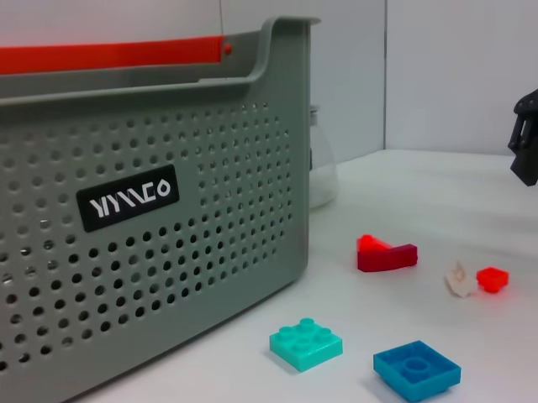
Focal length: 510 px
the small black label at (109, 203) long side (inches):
2
